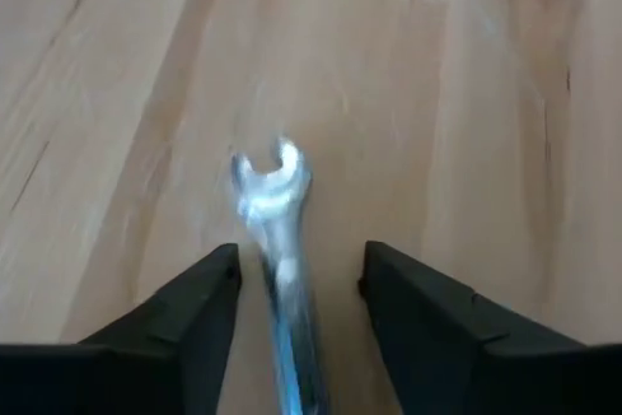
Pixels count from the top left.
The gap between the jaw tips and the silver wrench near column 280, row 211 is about 2.2cm.
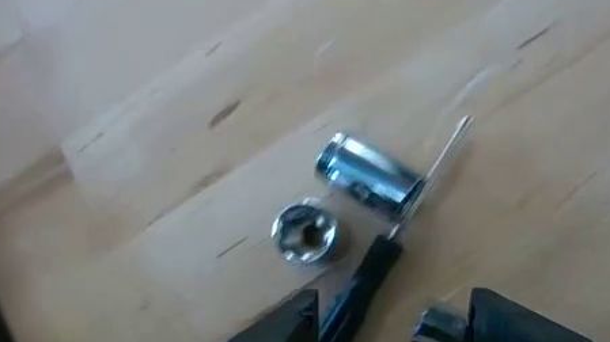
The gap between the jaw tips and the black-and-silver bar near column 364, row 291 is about 1.9cm.
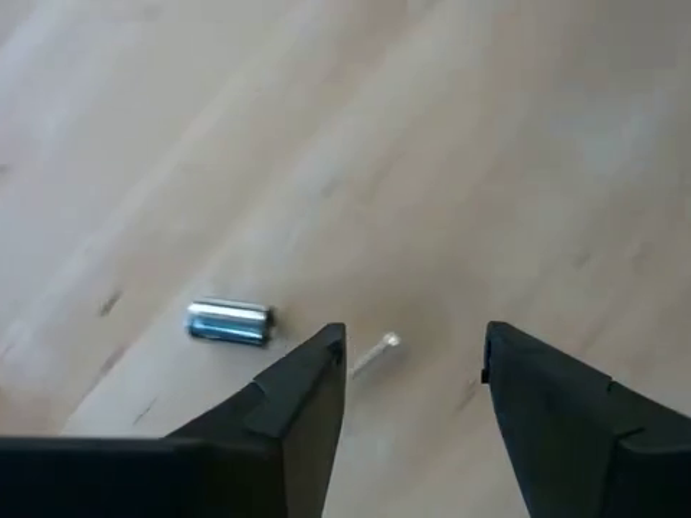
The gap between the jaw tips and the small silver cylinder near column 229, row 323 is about 8.9cm.
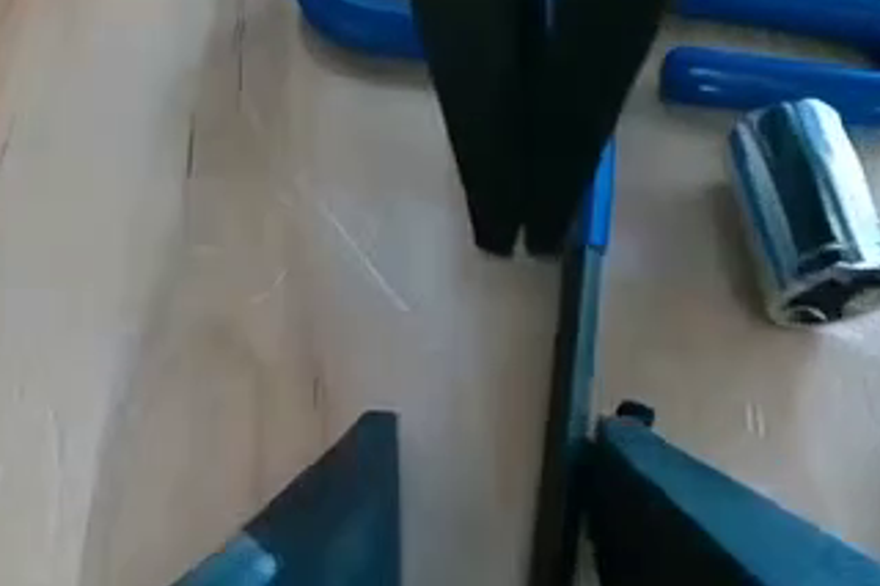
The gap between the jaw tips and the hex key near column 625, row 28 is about 5.1cm.
